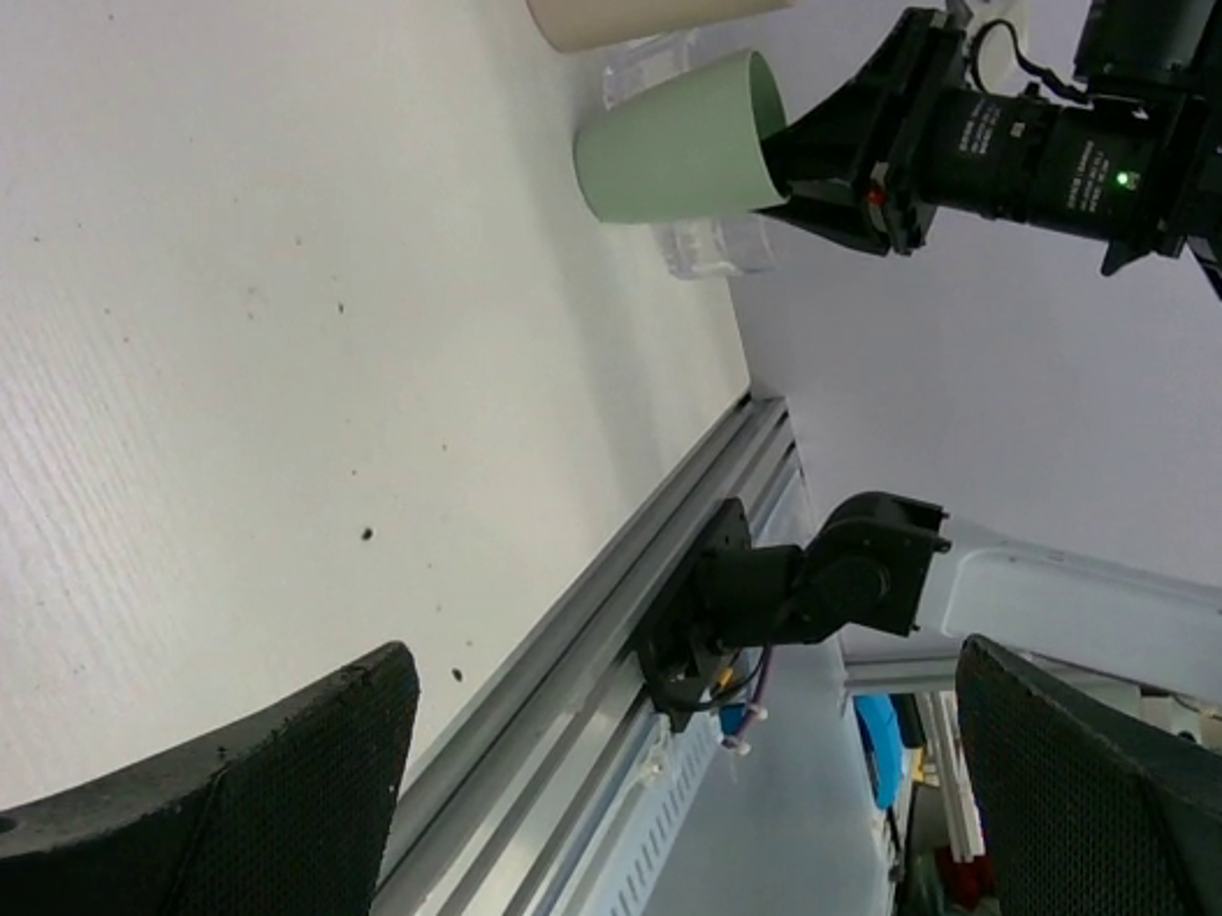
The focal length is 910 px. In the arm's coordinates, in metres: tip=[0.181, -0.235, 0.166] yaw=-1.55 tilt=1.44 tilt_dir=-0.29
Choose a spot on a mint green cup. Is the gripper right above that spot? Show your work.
Mint green cup: at (678, 151)
Spot straight below the gripper: (58, 724)
Offset right in the picture ≈ 0.197 m
Offset up in the picture ≈ 0.312 m
Picture right, in the arm's axes = (cos(yaw), sin(yaw)) = (cos(-1.55), sin(-1.55)) = (0.021, -1.000)
Picture up, in the arm's axes = (-sin(yaw), cos(yaw)) = (1.000, 0.021)
Move = offset right × picture right + offset up × picture up = 0.197 × (0.021, -1.000) + 0.312 × (1.000, 0.021) = (0.316, -0.190) m
Target = tip + move = (0.181, -0.235) + (0.316, -0.190) = (0.497, -0.425) m
Distance to move = √(0.316² + (-0.190)²) = 0.369 m
Lined up (within 0.02 m)? 0.369 ≥ 0.02, so no
